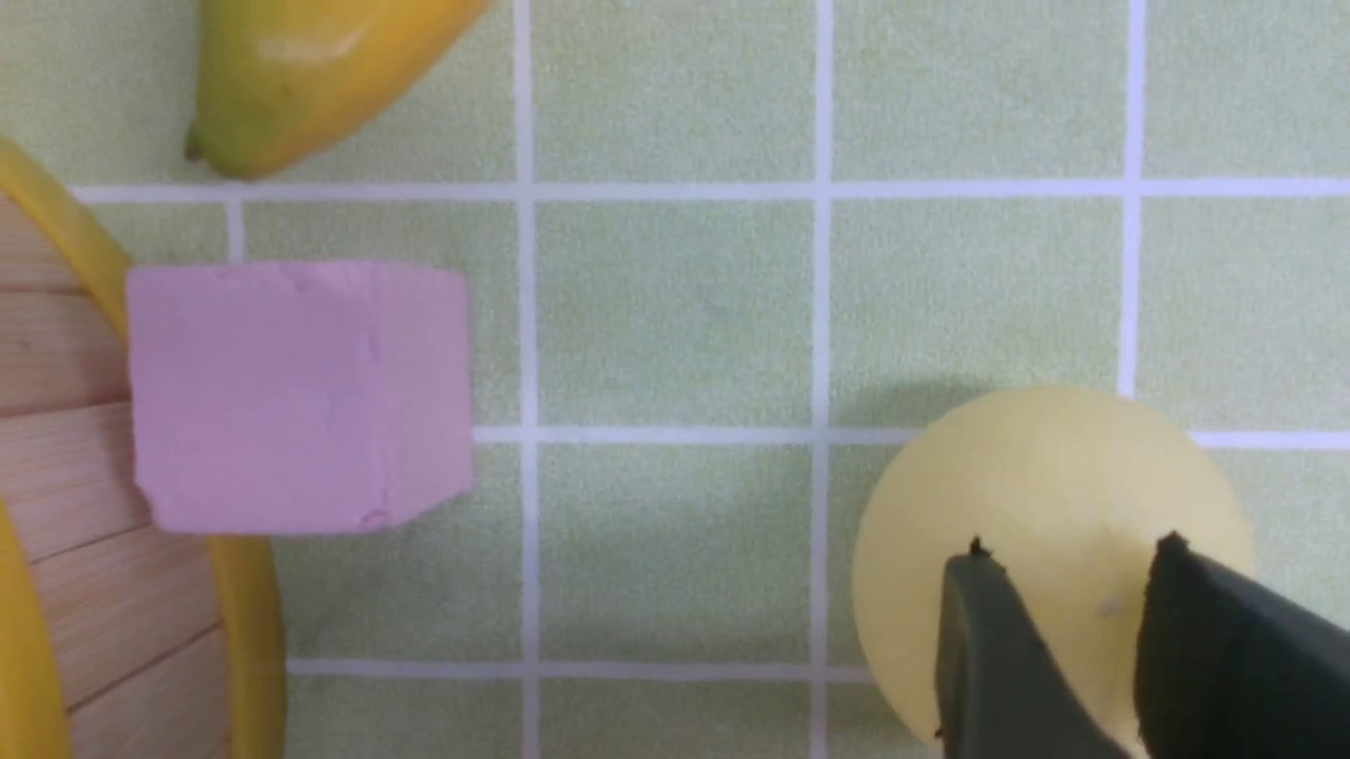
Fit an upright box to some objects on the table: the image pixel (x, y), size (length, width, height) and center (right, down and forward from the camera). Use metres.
1. pink block: [327, 396]; [0.035, 0.034, 0.036]; [-0.050, 0.001, 0.141] m

